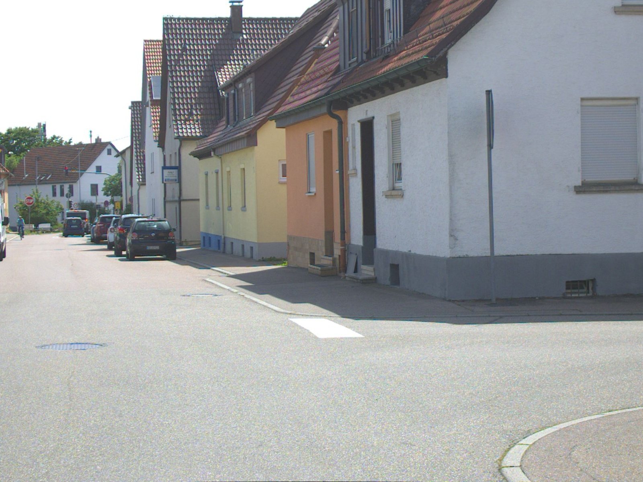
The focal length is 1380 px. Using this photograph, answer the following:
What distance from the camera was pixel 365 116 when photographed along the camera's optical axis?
27887mm

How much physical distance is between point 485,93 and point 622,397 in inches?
414

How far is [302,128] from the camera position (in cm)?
3503

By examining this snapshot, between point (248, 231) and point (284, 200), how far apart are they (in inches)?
201

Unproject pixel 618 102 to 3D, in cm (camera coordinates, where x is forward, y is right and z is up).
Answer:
(2190, 470, 218)

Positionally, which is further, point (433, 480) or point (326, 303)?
point (326, 303)

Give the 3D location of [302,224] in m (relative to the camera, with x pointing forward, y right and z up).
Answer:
(41.47, -0.59, 0.49)

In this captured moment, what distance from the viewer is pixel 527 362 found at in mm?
13710

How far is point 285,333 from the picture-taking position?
1698cm

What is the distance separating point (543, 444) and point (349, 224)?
66.7 feet

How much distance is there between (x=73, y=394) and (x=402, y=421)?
9.53ft

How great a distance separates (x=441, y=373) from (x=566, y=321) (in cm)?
610

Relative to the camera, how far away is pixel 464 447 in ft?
30.4

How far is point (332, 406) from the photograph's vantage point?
10.9 m

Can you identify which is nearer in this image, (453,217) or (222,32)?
(453,217)

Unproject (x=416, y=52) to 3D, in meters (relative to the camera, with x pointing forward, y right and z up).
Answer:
(24.36, 1.69, 3.32)

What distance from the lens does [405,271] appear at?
25.1 meters

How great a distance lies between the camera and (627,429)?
987 centimetres

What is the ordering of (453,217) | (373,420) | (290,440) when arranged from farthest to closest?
1. (453,217)
2. (373,420)
3. (290,440)

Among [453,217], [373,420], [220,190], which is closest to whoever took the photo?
[373,420]

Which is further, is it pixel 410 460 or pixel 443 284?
pixel 443 284

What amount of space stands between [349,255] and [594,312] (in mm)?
10441

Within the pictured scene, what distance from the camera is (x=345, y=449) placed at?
901 cm
